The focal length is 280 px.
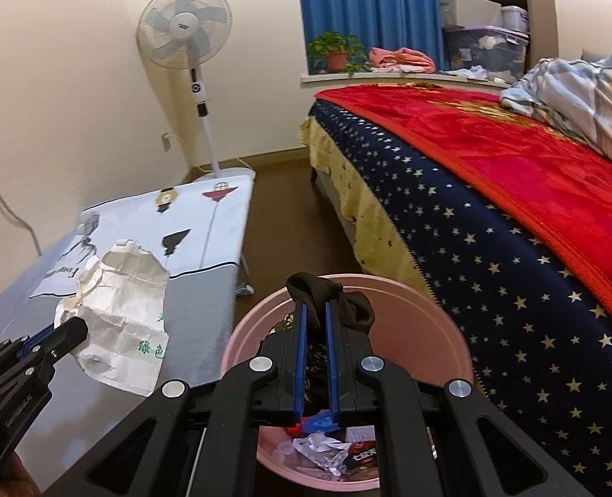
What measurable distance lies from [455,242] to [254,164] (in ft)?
4.932

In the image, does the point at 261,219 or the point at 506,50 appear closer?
the point at 261,219

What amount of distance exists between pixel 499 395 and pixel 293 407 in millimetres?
223

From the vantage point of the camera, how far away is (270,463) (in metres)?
0.174

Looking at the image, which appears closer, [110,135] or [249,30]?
[110,135]

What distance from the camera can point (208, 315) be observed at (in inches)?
11.84

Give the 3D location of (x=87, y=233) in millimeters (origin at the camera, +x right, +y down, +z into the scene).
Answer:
(-527, -33, 532)

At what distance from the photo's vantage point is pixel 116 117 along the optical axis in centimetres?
75.9

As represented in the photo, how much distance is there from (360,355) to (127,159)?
3.585 feet

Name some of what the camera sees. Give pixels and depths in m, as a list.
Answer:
- dark patterned cloth scrap (338,299): 0.126 m
- pink bin (444,331): 0.273 m

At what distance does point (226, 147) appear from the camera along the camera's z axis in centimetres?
151.5

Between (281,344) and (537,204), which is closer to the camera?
(281,344)

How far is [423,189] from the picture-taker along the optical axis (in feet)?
0.977

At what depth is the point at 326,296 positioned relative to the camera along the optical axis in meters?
0.126

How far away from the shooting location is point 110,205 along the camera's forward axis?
0.587m

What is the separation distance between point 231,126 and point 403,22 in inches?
64.64

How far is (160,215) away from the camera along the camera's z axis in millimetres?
530

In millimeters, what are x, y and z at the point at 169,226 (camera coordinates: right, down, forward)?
(-255, -40, 486)
